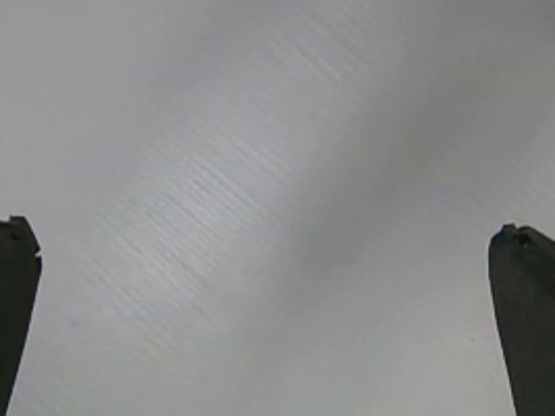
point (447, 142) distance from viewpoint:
0.402 m.
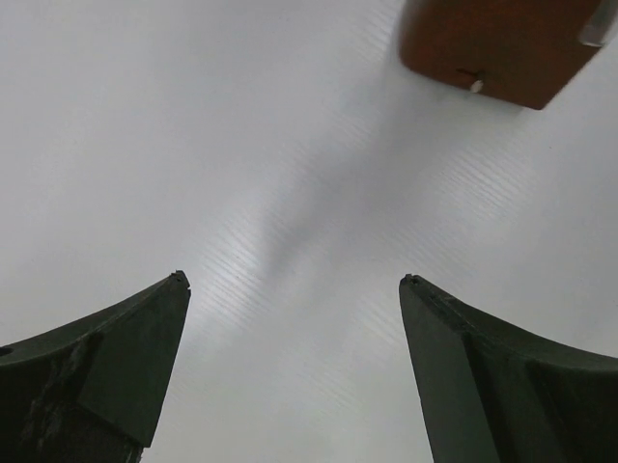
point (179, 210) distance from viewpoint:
0.279 m.
